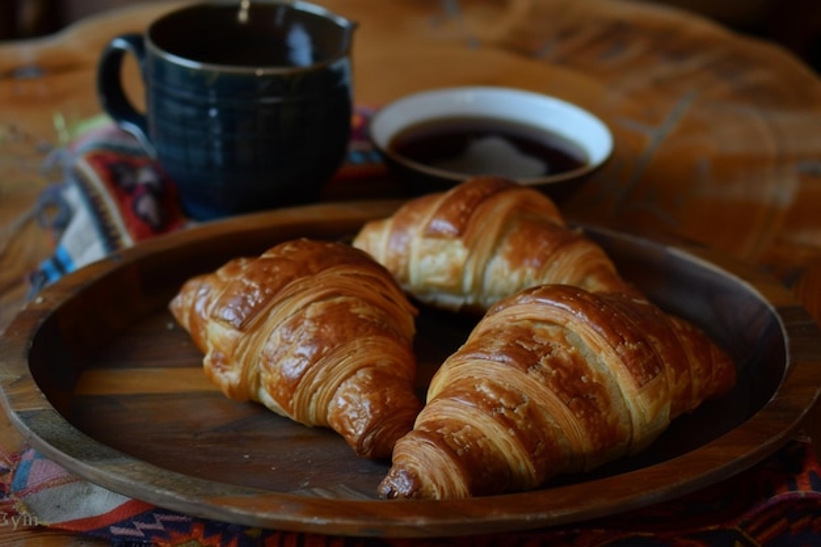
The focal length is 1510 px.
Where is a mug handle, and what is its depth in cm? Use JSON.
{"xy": [116, 87], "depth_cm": 74.0}
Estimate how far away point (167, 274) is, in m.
0.658
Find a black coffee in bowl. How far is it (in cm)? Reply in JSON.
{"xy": [488, 148], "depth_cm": 75.7}
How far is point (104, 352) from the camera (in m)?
0.627
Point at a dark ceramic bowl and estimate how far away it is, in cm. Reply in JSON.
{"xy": [488, 139], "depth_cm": 76.5}
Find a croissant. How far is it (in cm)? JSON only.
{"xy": [552, 392], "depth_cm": 55.0}
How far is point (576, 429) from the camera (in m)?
0.550
